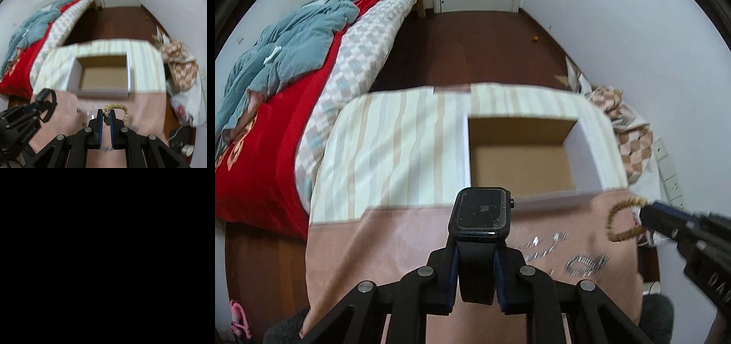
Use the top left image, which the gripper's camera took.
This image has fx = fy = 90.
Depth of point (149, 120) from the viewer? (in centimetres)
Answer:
23cm
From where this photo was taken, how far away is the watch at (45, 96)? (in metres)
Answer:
0.15m
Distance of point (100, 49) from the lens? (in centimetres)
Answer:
37cm
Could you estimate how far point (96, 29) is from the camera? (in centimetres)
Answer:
120cm
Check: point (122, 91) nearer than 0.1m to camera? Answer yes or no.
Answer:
No
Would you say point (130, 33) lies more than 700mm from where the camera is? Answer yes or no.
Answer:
Yes
